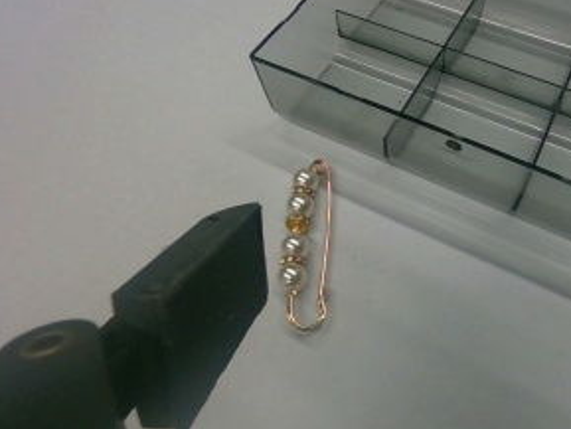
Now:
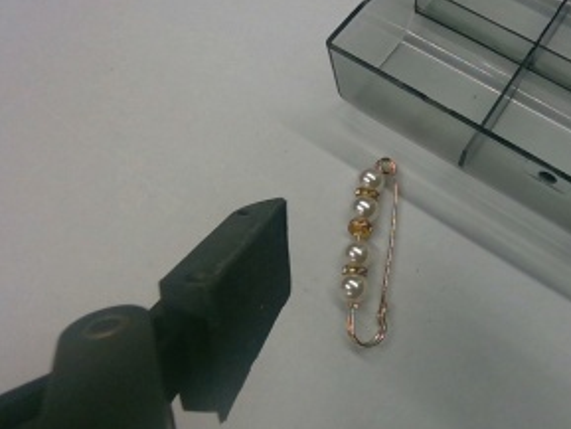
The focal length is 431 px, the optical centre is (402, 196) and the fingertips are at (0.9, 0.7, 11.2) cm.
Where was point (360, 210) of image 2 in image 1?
[296, 206]
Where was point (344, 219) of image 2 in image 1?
[282, 217]
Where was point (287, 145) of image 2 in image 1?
[228, 160]
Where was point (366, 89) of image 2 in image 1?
[301, 103]
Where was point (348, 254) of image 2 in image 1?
[286, 246]
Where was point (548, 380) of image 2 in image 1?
[487, 344]
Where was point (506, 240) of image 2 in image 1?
[438, 221]
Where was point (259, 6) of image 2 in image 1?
[201, 47]
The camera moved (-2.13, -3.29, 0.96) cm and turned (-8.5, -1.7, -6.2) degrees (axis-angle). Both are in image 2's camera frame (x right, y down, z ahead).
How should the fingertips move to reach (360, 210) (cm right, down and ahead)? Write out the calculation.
Match in image 1: (296, 206)
Lens distortion: small
With the camera's turn undone = (296, 206) rotated by (8.5, 1.7, 6.2) degrees = (312, 131)
Shift in y = 131 - 210 = -79 px
Pixels from centre = 131 - 196 = -65 px
Depth = (focal length · move down - pixels from centre · move ahead) / shift = (431 · (-3.29) - (-65) · 0.96) / (-79) = (-1417.99 - (-62.4)) / (-79) = -1355.59 / (-79) = 17.2 cm
Right of the camera = (x - centre x) · depth / focal length = (360 - 402) · 17.2 / 431 = -1.7 cm
Down from the camera = (y - centre y) · depth / focal length = (210 - 196) · 17.2 / 431 = 0.6 cm
Offset = (right, down, depth) - fingertips = (-1.7, 0.6, 17.2) - (0.9, 0.7, 11.2) = (-2.6, -0.1, 6.0) cm
Is that point where the fingertips would close? no
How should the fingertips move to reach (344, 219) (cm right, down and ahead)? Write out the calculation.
Match in image 1: (282, 217)
Lens distortion: small
With the camera's turn undone = (282, 217) rotated by (8.5, 1.7, 6.2) degrees = (297, 141)
Shift in y = 141 - 219 = -78 px
Pixels from centre = 141 - 196 = -55 px
Depth = (focal length · move down - pixels from centre · move ahead) / shift = (431 · (-3.29) - (-55) · 0.96) / (-78) = (-1417.99 - (-52.8)) / (-78) = -1365.19 / (-78) = 17.5 cm
Right of the camera = (x - centre x) · depth / focal length = (344 - 402) · 17.5 / 431 = -2.4 cm
Down from the camera = (y - centre y) · depth / focal length = (219 - 196) · 17.5 / 431 = 0.9 cm
Offset = (right, down, depth) - fingertips = (-2.4, 0.9, 17.5) - (0.9, 0.7, 11.2) = (-3.3, 0.2, 6.3) cm
Is that point where the fingertips would close? no
